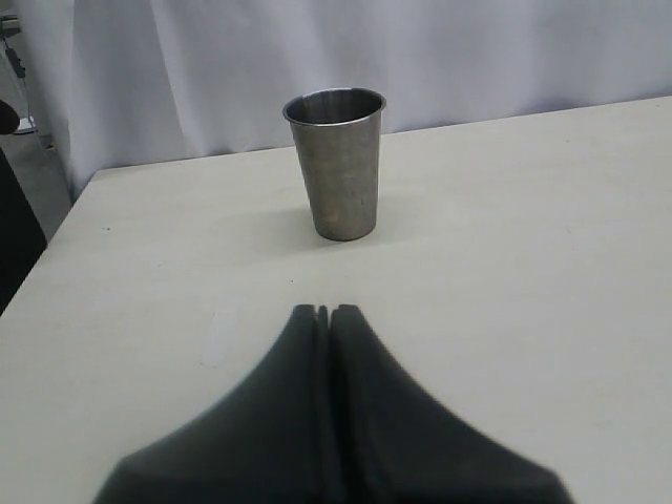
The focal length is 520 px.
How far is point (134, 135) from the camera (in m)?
0.65
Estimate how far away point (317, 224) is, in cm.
49.1
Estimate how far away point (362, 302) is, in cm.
40.6
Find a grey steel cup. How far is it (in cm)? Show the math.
Location: (337, 172)
Edge pixels: (334, 89), (334, 239)
Size in pixels = 239 - 89 = 150 px
True size: about 13.9 cm
Depth = focal length * true size / size in pixels = 520 * 13.9 / 150 = 48.2 cm
